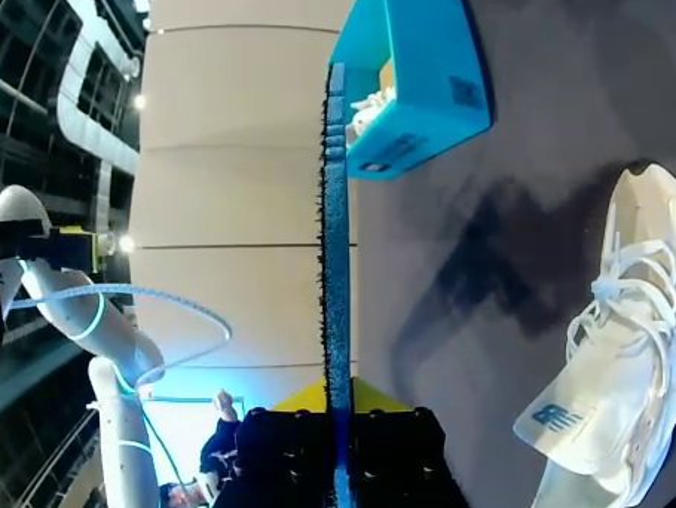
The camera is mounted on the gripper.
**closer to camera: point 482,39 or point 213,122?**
point 482,39

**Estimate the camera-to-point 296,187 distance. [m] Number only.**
1.87

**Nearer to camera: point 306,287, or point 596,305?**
point 596,305

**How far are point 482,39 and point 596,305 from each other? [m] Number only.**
0.39

